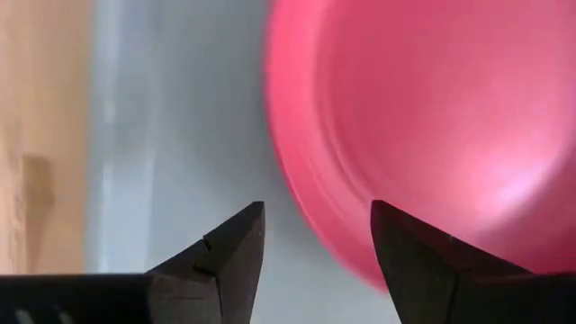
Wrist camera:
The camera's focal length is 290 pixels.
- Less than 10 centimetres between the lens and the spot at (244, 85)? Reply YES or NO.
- NO
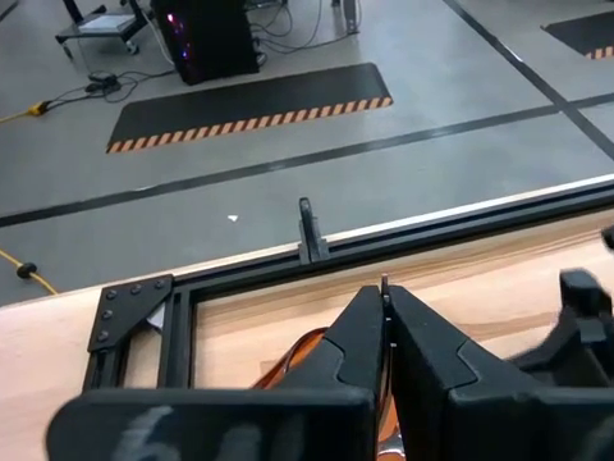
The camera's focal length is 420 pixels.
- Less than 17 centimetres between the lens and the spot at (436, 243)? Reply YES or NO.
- NO
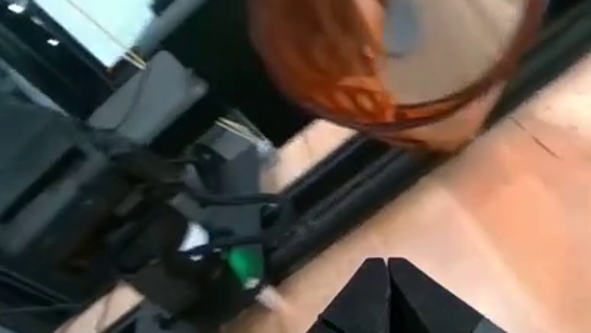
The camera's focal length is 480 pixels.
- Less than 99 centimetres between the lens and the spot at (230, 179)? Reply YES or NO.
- YES
